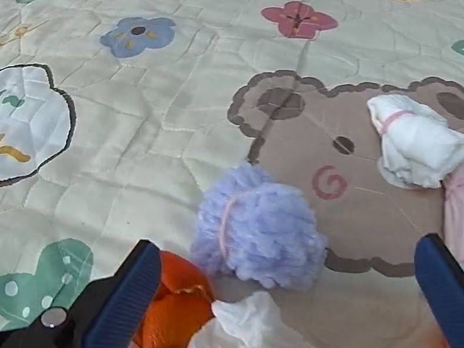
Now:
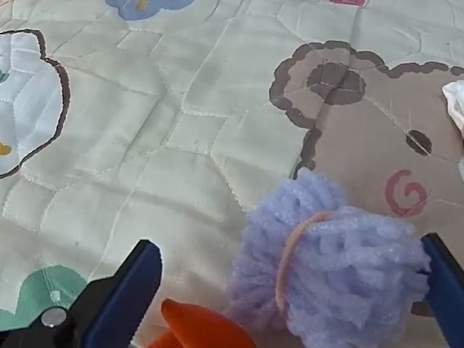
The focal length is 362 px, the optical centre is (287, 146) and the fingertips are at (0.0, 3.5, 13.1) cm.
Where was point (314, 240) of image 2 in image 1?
[242, 203]
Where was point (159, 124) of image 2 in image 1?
[145, 138]
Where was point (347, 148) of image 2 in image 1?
[284, 151]
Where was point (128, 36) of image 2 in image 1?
[120, 70]
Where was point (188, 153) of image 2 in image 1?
[166, 157]
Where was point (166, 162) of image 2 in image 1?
[150, 164]
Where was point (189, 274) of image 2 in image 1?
[165, 240]
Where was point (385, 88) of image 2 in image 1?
[321, 105]
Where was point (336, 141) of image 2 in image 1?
[276, 146]
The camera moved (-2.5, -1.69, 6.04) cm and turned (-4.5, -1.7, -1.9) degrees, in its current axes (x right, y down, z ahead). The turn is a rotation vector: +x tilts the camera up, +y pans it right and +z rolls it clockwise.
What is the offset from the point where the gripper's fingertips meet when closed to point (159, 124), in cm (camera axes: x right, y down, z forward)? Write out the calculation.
In image 1: (145, 138)
Lens distortion: small
With the camera's turn undone = (145, 138) rotated by (4.5, 1.7, 1.9) degrees = (157, 105)
Parallax in y = 105 - 124 = -19 px
Pixels from centre = 105 - 146 = -41 px
Depth = (focal length * move down - pixels from centre * move ahead) / parallax = (362 * (-1.69) - (-41) * 6.04) / (-19) = (-611.78 - (-247.64)) / (-19) = -364.14 / (-19) = 19.2 cm
Right of the camera: about -7.1 cm
Down from the camera: about -1.2 cm
Offset = (right, down, depth) - fingertips = (-7.1, -1.2, 19.2) - (0.0, 3.5, 13.1) = (-7.1, -4.7, 6.1) cm
If I closed now, would that point be between the fingertips? no
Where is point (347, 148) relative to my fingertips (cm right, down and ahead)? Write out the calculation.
In image 1: (284, 151)
Lens distortion: small
With the camera's turn undone = (284, 151) rotated by (4.5, 1.7, 1.9) degrees = (295, 123)
Parallax in x = 295 - 347 = -52 px
Pixels from centre = 295 - 287 = 8 px
Depth = (focal length * move right - pixels from centre * move ahead) / parallax = (362 * (-2.5) - 8 * 6.04) / (-52) = (-905 - 48.32) / (-52) = -953.32 / (-52) = 18.3 cm
Right of the camera = (x - centre x) * depth / focal length = (347 - 287) * 18.3 / 362 = 3.0 cm
Down from the camera = (y - centre y) * depth / focal length = (148 - 146) * 18.3 / 362 = 0.1 cm
Offset = (right, down, depth) - fingertips = (3.0, 0.1, 18.3) - (0.0, 3.5, 13.1) = (3.0, -3.4, 5.2) cm
If I closed now, would that point be between the fingertips? no
